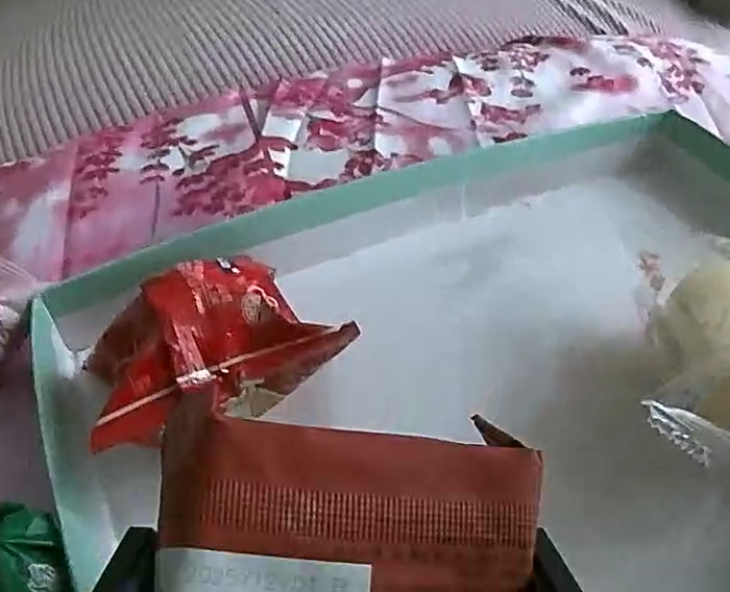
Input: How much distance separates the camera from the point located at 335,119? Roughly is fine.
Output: 32 centimeters.
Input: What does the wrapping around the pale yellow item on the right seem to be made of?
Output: It seems to be made of clear plastic.
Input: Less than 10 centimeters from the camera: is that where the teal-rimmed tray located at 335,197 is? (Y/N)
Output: N.
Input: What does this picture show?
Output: It shows a gripper with a brownish-red packet at a teal-rimmed tray that has other wrapped items in it, with a pink and white patterned cloth behind.
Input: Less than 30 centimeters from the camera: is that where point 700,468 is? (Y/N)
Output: Y.
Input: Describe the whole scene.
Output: A shallow white tray or box with a teal rim holds a crinkled red packet on the left and something pale yellow in clear wrapping on the right. In front, a brownish-red packet with a printed date label sits between the dark tips of a gripper. Behind the tray are a pink and white patterned cloth and a grey ribbed surface.
